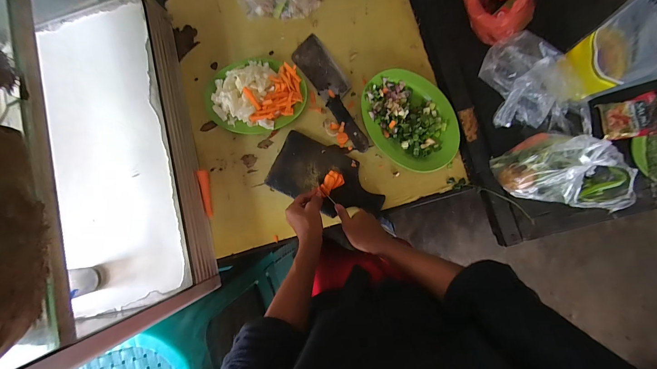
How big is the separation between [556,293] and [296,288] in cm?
164.2

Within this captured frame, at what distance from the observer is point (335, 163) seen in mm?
656

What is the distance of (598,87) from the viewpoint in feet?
1.74

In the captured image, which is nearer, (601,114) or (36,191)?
(36,191)

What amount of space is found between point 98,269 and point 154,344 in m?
0.21

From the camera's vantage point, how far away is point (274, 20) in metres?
0.72

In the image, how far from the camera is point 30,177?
0.34 meters

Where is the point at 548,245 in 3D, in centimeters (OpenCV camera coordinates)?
(110.9, 30.8, 142.8)

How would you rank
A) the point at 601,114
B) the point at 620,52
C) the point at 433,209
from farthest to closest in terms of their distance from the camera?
1. the point at 433,209
2. the point at 601,114
3. the point at 620,52

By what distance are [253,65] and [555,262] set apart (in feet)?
5.48

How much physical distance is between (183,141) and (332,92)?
0.37m

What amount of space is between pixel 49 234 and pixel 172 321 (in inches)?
11.77

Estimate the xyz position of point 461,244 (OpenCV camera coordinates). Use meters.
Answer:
(0.675, 0.303, 1.439)

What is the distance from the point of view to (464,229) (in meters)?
1.47

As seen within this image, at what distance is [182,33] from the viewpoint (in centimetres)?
77.8

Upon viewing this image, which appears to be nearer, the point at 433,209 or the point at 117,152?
the point at 117,152

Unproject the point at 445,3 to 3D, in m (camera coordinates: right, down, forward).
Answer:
(0.272, -0.422, 0.660)

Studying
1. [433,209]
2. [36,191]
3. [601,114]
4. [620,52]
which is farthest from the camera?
[433,209]

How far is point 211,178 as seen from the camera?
690 millimetres

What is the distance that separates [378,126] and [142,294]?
0.67m

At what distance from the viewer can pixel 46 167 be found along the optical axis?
0.37 metres

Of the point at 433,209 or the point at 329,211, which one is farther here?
the point at 433,209

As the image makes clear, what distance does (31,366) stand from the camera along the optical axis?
288mm
